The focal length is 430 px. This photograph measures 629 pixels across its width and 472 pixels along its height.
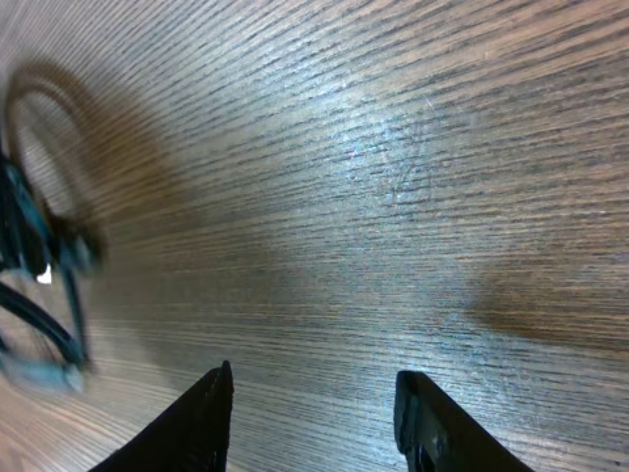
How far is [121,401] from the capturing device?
10.24 inches

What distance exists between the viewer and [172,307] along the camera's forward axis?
0.631ft

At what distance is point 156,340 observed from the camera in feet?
0.690

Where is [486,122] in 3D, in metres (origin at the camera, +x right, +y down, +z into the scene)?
(0.038, -0.025, 0.092)

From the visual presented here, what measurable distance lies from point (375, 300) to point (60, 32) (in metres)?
0.184

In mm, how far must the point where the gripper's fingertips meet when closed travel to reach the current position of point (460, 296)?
42

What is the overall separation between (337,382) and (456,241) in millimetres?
66

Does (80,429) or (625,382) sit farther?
(80,429)

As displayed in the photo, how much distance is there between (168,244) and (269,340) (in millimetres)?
62

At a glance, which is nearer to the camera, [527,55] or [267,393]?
[527,55]

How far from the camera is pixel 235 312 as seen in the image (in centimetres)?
16.5

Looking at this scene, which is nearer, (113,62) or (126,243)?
(113,62)

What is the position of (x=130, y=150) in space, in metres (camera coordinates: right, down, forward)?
(-0.078, -0.036, 0.180)

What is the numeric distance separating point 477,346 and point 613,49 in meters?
0.070

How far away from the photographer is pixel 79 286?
0.825 feet

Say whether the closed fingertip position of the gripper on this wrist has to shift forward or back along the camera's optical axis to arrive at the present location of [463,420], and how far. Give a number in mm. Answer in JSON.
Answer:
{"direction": "back", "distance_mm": 26}

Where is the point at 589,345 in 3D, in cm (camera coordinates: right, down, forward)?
(6.0, 2.4, 9.1)

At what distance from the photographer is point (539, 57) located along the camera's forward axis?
82 millimetres

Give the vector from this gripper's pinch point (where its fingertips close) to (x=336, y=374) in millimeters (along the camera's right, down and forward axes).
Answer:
(6, 11, 45)

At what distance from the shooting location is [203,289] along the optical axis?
17.4 centimetres

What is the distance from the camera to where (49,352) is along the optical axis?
322mm

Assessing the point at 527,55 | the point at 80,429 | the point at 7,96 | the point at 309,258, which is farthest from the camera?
the point at 80,429

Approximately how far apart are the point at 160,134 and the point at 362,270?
0.320ft

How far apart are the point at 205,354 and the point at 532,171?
0.494 feet

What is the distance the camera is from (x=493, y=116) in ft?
0.297

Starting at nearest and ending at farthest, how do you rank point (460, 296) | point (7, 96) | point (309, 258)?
point (460, 296)
point (309, 258)
point (7, 96)

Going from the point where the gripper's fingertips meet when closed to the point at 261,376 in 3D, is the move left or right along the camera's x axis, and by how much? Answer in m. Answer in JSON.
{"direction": "left", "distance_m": 0.022}
